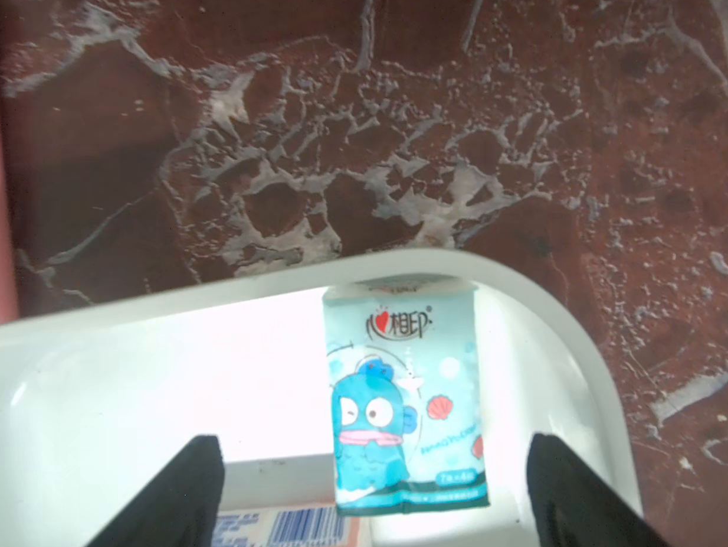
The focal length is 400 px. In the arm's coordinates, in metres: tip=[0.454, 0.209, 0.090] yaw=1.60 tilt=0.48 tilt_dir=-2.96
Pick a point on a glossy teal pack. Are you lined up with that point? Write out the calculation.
Glossy teal pack: pixel (405, 407)
Where the gripper would land: (384, 391)
Error right in the image ≈ 0.007 m
Error up in the image ≈ -0.004 m
Image right, in the arm's axes = (cos(yaw), sin(yaw)) = (cos(1.60), sin(1.60)) = (-0.029, 1.000)
Image up, in the arm's axes = (-sin(yaw), cos(yaw)) = (-1.000, -0.029)
Move = error right × image right + error up × image up = 0.007 × (-0.029, 1.000) + (-0.004) × (-1.000, -0.029) = (0.004, 0.007) m
New position = tip + move = (0.454, 0.209) + (0.004, 0.007) = (0.458, 0.216) m
Distance to move = √(0.004² + 0.007²) = 0.008 m
Lined up (within 0.02 m)? 0.008 < 0.02, so yes
